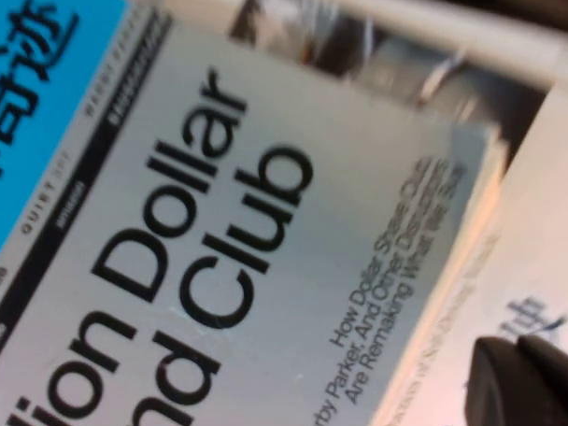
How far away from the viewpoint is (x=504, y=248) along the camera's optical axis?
0.173 meters

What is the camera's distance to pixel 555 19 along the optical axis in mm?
288

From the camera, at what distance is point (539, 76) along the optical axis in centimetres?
17.9

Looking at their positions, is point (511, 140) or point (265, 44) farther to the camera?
point (265, 44)

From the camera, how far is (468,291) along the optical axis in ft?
0.572

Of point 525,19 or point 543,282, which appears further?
point 525,19

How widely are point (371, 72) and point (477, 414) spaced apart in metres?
0.118

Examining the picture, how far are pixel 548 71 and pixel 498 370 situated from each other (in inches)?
4.61

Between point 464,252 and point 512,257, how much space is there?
0.046 ft

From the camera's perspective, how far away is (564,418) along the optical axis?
8.5 centimetres

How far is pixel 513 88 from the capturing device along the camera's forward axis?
0.179 metres

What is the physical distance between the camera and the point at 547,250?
170 mm

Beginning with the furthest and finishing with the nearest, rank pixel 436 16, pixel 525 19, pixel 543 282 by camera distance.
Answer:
pixel 525 19 → pixel 436 16 → pixel 543 282

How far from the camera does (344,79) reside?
0.634 ft

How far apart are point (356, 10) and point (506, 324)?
0.374 ft

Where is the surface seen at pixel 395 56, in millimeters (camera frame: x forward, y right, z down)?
(190, 37, -52)

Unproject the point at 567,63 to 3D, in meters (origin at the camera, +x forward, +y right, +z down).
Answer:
(0.182, 0.090, -0.047)
